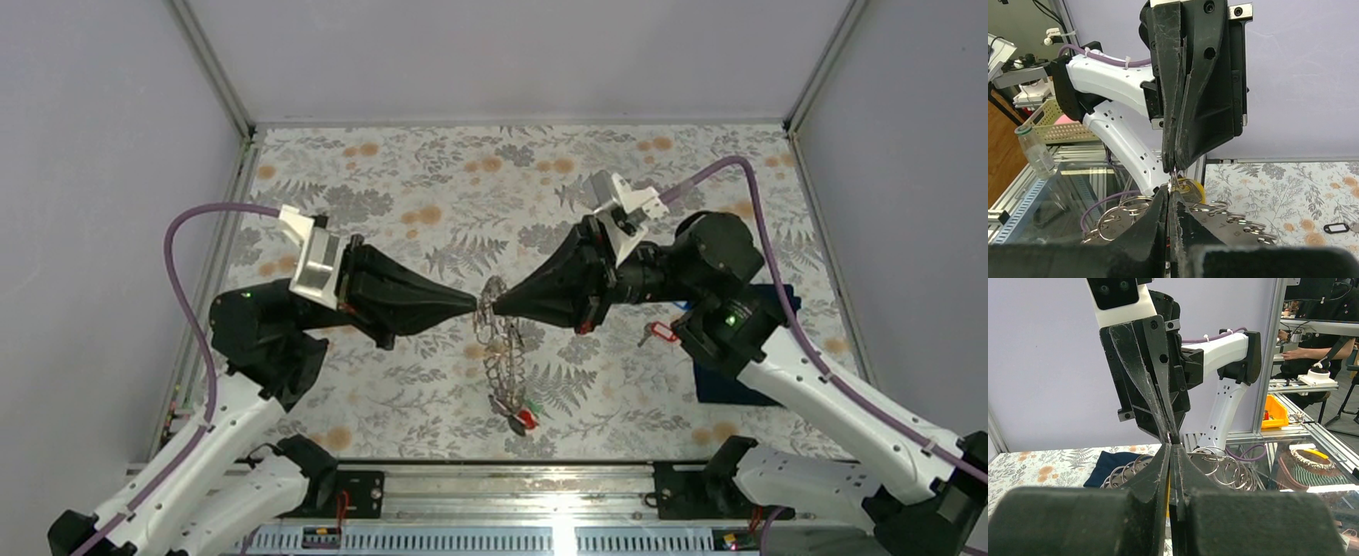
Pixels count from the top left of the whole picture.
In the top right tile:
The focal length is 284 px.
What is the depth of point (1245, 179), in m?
0.721
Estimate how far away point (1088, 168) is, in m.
0.899
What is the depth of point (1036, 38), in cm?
225.0
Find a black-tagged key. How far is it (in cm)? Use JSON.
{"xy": [1343, 229], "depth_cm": 56.4}
